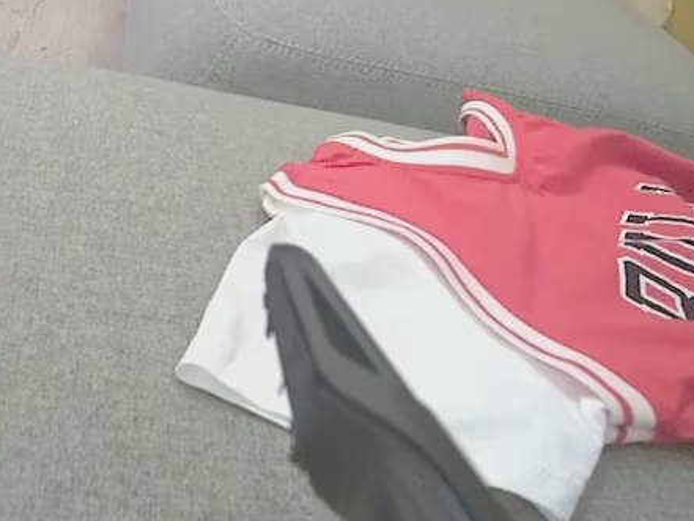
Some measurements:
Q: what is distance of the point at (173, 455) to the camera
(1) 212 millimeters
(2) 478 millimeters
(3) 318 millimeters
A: (1) 212 millimeters
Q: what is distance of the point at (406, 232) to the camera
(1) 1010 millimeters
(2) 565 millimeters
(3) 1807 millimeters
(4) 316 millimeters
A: (4) 316 millimeters
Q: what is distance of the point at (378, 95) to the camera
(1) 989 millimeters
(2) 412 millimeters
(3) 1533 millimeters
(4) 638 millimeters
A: (4) 638 millimeters
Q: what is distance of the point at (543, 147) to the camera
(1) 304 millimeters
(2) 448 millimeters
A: (2) 448 millimeters
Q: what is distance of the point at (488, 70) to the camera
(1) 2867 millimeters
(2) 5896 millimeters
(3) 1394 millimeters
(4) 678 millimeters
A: (4) 678 millimeters
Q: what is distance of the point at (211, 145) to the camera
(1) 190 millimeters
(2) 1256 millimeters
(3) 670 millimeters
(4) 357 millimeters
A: (4) 357 millimeters
